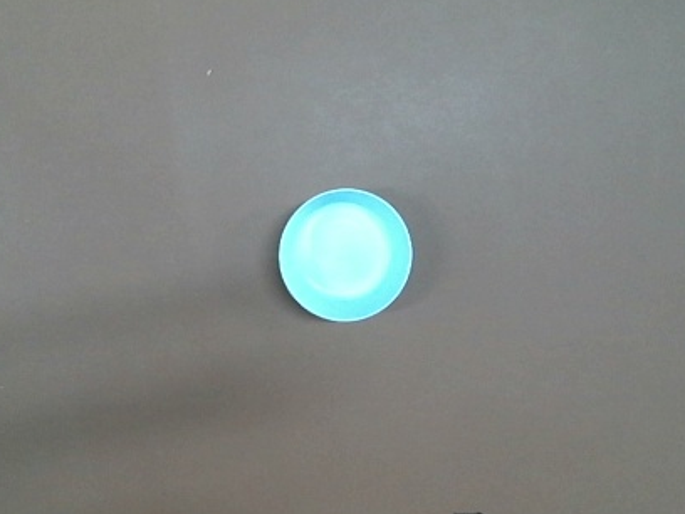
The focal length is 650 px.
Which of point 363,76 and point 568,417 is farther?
point 568,417

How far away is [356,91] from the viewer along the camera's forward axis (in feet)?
2.036

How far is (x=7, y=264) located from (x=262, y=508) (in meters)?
0.354

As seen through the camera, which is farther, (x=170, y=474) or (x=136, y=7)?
(x=170, y=474)

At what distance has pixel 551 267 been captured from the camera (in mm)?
647

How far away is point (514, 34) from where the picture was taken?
62.4 centimetres

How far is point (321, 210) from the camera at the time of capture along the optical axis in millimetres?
620

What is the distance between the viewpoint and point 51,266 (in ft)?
2.029

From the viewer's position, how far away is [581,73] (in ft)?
2.070

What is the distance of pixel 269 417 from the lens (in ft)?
2.118

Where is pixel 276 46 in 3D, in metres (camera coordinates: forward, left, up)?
(0.612, 0.063, 0.196)

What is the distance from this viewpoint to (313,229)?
62.7 centimetres

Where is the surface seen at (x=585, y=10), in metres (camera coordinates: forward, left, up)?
(0.625, -0.224, 0.228)

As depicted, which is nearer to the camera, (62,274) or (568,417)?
(62,274)

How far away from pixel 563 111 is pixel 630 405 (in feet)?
0.988

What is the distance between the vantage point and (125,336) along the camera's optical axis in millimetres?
629

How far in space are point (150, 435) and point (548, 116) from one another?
1.637 ft

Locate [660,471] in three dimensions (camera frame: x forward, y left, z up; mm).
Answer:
(674, -327, -221)

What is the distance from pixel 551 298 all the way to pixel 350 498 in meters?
0.286

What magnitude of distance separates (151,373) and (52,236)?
0.543 feet

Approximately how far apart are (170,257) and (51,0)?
261 millimetres
